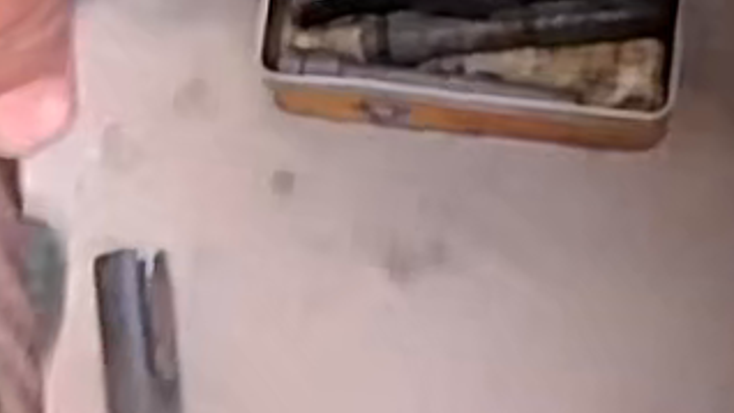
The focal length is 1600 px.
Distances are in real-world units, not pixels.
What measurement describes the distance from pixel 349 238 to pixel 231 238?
48mm

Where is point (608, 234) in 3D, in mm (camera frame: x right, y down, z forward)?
(101, 12, 666)

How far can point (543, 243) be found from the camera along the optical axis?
0.668 meters

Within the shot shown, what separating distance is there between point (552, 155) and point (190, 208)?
15.2 centimetres

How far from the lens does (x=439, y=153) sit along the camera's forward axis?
67.2cm

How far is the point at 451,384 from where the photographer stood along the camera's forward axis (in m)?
0.661

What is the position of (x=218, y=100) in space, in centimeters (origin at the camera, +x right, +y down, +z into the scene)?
(-6.4, -4.6, 69.9)

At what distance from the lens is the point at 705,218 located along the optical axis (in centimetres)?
66.3

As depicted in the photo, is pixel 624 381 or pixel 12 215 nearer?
pixel 12 215

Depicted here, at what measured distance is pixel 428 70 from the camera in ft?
2.205

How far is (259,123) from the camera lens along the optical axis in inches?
27.07

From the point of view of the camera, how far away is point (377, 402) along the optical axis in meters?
0.659

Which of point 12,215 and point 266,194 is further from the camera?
point 266,194

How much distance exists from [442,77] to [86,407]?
0.195 m

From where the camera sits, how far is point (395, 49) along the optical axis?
26.42 inches

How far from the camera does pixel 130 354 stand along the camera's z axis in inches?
25.17

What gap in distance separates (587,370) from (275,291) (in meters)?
0.132

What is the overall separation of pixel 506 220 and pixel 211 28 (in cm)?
15.7

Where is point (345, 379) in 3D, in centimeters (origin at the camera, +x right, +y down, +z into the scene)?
(-0.9, 7.0, 66.1)

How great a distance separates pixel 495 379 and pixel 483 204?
73mm
